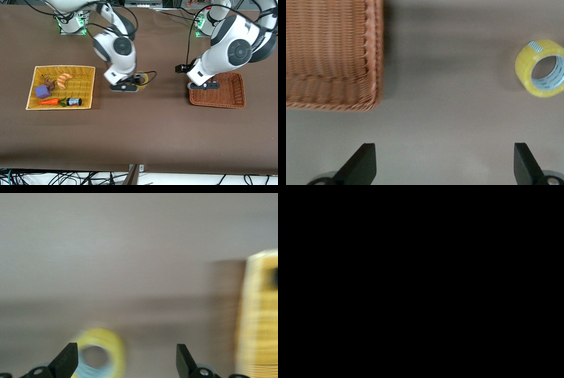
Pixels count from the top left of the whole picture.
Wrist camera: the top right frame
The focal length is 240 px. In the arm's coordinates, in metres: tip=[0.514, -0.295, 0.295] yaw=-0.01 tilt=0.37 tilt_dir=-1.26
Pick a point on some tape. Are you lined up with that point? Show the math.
Tape: at (546, 68)
Going straight down, the gripper lands at: (434, 25)
Gap right in the picture ≈ 0.233 m
Gap up in the picture ≈ -0.109 m
Picture right, in the arm's axes = (cos(yaw), sin(yaw)) = (cos(-0.01), sin(-0.01)) = (1.000, -0.010)
Picture up, in the arm's axes = (-sin(yaw), cos(yaw)) = (0.010, 1.000)
Move = gap right * picture right + gap up * picture up = 0.233 * (1.000, -0.010) + (-0.109) * (0.010, 1.000) = (0.232, -0.111) m
Target = tip + move = (0.514, -0.295) + (0.232, -0.111) = (0.746, -0.406) m
Length of the move = sqrt(0.232^2 + (-0.111)^2) = 0.257 m
Lined up (within 0.02 m)? 0.257 >= 0.02, so no
